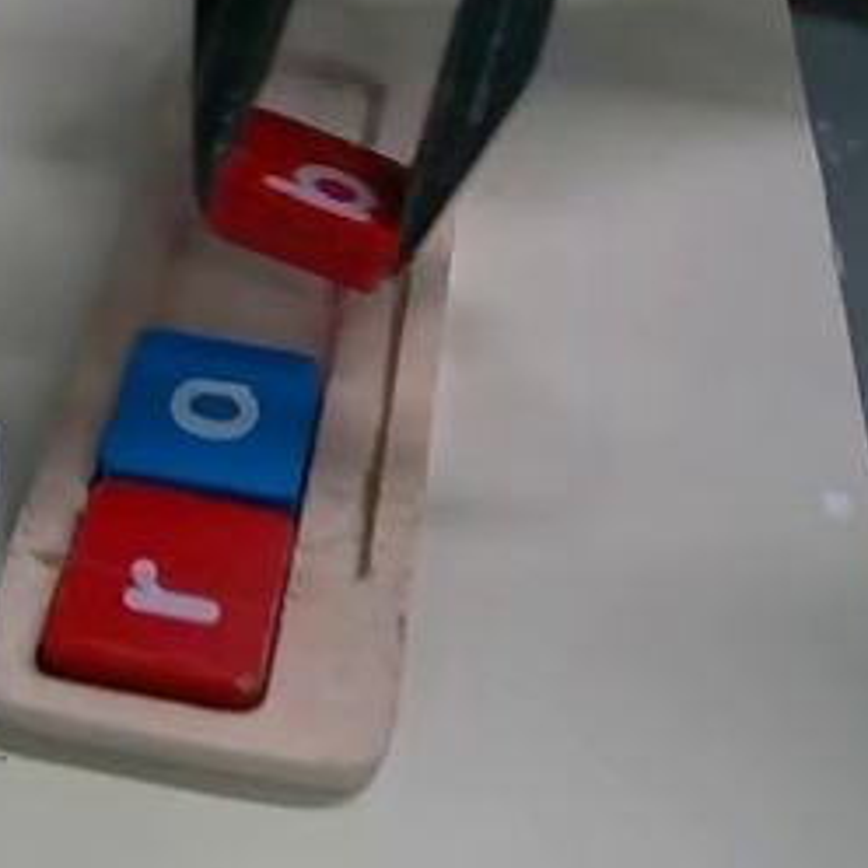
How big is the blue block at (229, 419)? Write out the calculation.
True size ≈ 3.3 cm
Opposite edges: (120, 400), (313, 435)
Apparent size = √((313 - 120)² + (435 - 400)²) = 196 px
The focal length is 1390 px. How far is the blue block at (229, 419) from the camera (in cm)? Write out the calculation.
Depth = focal length · true size / apparent size = 1390 · 3.3 / 196 = 23.4 cm
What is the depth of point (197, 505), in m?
0.222
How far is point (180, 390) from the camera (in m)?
0.236
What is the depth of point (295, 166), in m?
0.226
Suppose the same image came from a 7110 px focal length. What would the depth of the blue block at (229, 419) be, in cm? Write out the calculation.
Depth = focal length · true size / apparent size = 7110 · 3.3 / 196 = 119.7 cm
